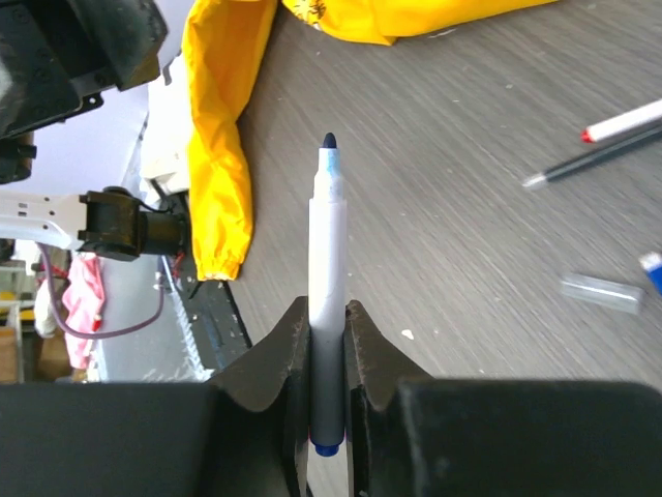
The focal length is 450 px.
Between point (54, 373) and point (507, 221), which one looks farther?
point (54, 373)

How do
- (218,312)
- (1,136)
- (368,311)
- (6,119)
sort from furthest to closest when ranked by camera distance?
(218,312), (368,311), (1,136), (6,119)

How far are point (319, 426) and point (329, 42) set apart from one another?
437mm

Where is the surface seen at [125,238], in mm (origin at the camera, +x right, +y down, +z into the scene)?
(-267, -13, 584)

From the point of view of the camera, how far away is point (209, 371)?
1.926ft

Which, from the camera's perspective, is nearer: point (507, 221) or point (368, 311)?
point (507, 221)

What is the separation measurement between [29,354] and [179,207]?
4.049m

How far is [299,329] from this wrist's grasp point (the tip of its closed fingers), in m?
0.037

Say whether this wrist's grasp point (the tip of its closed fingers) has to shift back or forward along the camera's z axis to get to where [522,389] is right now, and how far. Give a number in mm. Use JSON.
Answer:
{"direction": "back", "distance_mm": 116}

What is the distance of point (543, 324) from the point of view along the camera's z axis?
27.9 centimetres

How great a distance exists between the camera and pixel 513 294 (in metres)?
0.295

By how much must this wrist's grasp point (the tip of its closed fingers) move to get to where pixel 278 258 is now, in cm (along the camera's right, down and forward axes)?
(-5.6, -0.9, 34.8)

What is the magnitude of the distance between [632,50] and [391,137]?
0.595 feet

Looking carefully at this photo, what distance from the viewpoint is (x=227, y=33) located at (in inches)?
19.85

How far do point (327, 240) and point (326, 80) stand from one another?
395 mm

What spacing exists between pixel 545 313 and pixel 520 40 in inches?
7.31

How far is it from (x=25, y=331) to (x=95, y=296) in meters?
3.688

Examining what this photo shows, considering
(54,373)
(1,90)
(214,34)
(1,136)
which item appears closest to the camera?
(1,90)

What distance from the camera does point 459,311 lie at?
324mm

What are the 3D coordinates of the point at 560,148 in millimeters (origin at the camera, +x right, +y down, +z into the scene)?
(145, -63, 281)

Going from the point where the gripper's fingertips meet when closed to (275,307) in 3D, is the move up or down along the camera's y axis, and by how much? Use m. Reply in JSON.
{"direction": "down", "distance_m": 0.045}

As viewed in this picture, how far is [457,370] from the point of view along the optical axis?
322 millimetres

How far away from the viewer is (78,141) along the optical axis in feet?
2.713

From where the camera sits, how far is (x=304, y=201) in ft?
1.547

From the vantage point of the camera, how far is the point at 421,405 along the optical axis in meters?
0.037

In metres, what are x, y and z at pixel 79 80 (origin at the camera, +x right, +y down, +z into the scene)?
(-0.127, -0.085, 0.226)

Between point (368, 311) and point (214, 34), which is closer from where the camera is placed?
point (368, 311)
